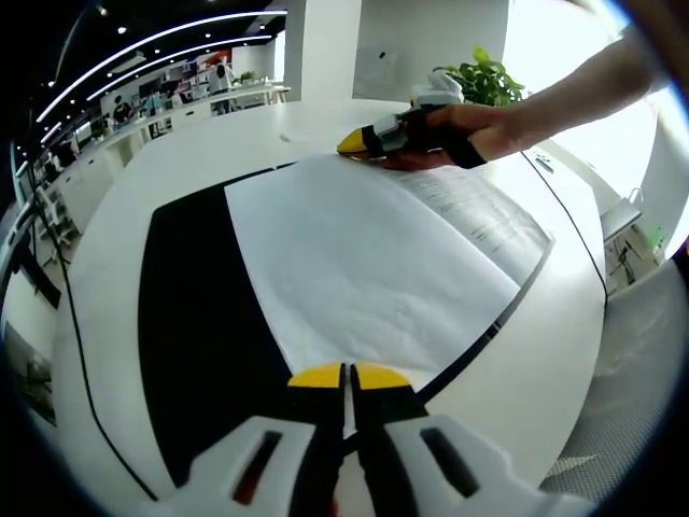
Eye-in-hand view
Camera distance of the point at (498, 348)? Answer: roughly 0.132 metres
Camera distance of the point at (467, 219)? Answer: roughly 0.221 metres
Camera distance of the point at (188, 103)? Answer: roughly 1.632 metres
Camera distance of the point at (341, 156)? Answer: roughly 0.307 metres
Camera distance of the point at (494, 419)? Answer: roughly 0.095 metres
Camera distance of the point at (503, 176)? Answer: roughly 0.380 metres
